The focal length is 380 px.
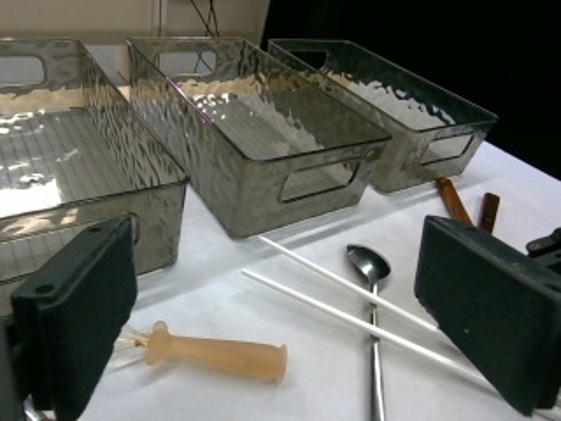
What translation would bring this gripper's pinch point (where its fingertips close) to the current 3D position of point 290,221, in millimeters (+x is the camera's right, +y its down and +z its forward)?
(8, 2, 218)

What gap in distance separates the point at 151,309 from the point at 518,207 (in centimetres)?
41.7

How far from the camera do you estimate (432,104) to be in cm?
50.8

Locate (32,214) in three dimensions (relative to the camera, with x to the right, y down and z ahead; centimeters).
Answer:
(-12.2, 0.2, 17.6)

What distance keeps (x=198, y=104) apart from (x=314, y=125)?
161 millimetres

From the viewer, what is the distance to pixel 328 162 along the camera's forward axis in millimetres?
308

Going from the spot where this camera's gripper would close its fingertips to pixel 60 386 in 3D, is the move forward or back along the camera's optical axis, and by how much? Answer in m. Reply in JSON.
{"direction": "back", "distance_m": 0.052}

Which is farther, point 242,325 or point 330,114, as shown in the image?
point 330,114

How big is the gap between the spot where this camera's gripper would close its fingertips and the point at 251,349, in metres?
0.130

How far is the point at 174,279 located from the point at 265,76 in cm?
30.1

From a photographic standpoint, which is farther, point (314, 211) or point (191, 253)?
point (314, 211)

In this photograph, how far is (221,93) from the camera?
512 mm

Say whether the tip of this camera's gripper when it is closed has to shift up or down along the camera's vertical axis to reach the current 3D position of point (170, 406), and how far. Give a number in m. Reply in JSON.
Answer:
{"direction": "down", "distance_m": 0.096}

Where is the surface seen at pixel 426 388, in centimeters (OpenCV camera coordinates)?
(9.0, 11.0, 24.3)

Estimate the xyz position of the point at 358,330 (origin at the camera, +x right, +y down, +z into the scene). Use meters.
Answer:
(0.053, 0.082, 0.266)

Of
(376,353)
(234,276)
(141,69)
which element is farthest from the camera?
(141,69)

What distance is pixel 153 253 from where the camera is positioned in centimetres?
24.8

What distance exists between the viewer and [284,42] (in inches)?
20.73

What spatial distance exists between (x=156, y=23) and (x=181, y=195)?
1067 millimetres

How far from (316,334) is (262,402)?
61 millimetres

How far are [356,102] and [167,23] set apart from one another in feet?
3.246

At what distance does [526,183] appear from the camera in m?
0.505

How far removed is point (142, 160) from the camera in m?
0.285

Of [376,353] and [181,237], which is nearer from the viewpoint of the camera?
[376,353]

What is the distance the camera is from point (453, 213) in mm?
401

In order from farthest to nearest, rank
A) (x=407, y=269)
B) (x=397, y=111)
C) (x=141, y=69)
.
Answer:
(x=397, y=111) → (x=141, y=69) → (x=407, y=269)

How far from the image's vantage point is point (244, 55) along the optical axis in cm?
48.6
